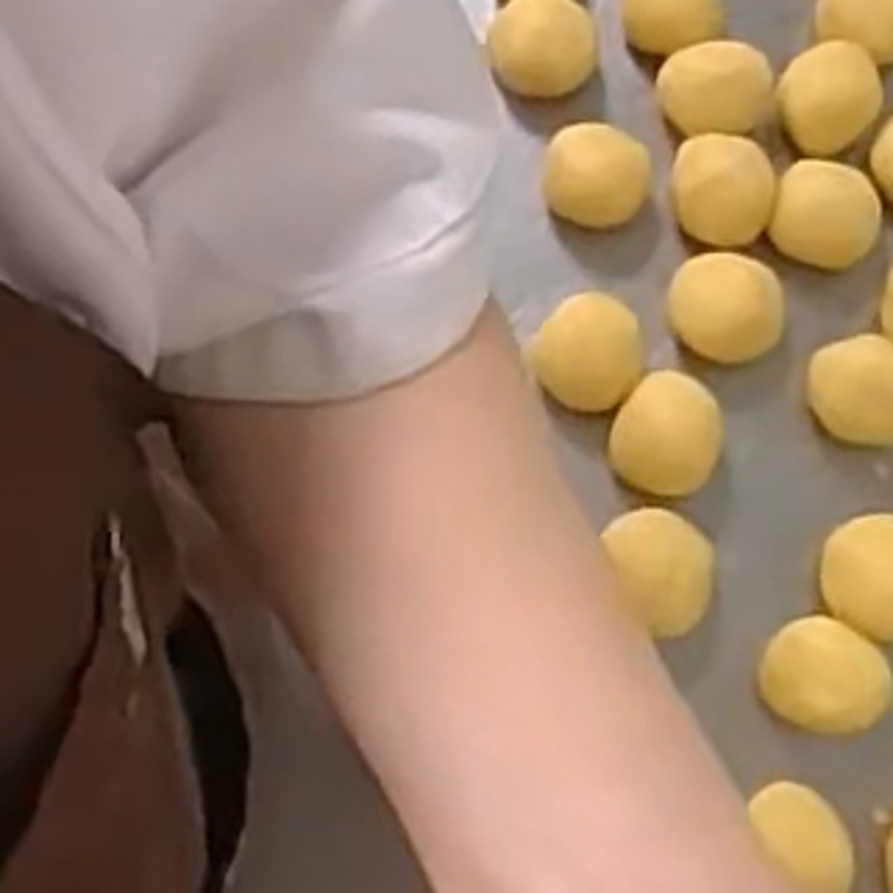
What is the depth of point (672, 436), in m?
0.584
